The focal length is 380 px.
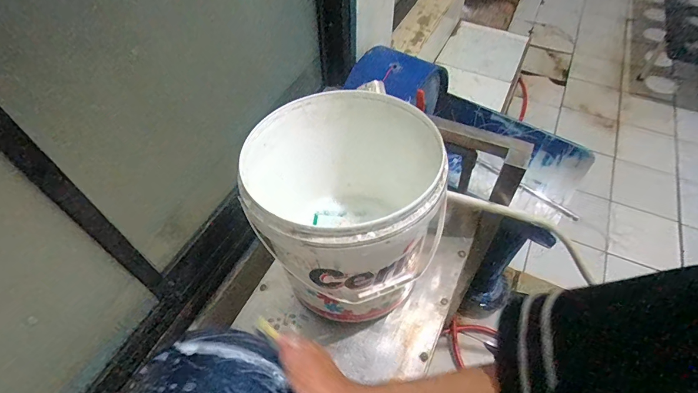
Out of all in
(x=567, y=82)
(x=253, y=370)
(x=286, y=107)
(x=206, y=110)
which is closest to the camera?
(x=253, y=370)

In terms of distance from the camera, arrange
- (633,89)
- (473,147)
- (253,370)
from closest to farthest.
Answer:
1. (253,370)
2. (473,147)
3. (633,89)

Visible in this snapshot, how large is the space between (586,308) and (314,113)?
1.684 feet

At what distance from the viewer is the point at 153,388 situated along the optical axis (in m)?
0.439

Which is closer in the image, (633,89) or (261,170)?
(261,170)

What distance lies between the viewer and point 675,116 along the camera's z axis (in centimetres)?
211.4

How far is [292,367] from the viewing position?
1.579ft

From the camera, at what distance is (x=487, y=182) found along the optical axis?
3.527ft

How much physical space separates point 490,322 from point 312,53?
1135mm

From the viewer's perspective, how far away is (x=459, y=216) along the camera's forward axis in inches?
33.12

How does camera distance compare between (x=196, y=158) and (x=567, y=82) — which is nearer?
(x=196, y=158)

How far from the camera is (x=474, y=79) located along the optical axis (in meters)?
1.840

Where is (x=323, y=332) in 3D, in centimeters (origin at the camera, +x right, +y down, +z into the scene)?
(-4.9, 26.8, 74.6)

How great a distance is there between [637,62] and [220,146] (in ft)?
7.701

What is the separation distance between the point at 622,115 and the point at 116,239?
2.426 metres

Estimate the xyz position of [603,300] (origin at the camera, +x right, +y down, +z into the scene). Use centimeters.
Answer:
(22.7, 9.3, 33.9)

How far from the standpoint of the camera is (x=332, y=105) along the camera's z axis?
688 millimetres

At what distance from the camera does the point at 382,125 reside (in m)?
0.693

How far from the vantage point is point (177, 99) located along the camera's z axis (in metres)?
0.964

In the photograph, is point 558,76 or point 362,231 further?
point 558,76

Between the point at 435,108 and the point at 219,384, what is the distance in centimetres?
88.1

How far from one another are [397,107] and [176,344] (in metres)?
0.490

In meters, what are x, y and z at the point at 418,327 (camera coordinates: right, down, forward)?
(0.133, 0.253, 0.729)
